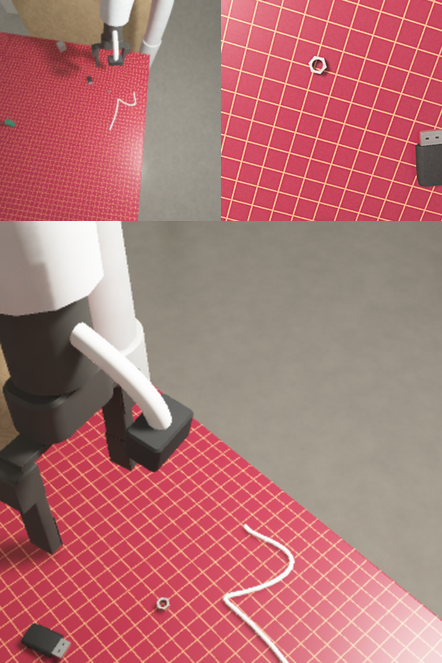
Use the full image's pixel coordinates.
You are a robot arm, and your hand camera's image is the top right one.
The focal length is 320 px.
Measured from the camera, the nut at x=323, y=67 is 19 cm away.
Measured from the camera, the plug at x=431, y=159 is 21 cm away.
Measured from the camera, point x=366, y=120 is 21 cm away.
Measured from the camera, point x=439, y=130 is 21 cm away.
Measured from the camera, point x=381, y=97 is 20 cm away.
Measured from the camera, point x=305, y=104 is 20 cm away.
